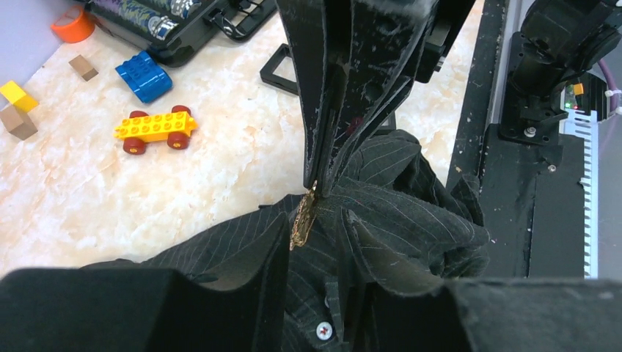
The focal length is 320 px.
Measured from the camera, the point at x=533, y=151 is 40cm away.
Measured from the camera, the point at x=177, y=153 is 45cm away.
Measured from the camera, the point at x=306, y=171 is 17cm away.
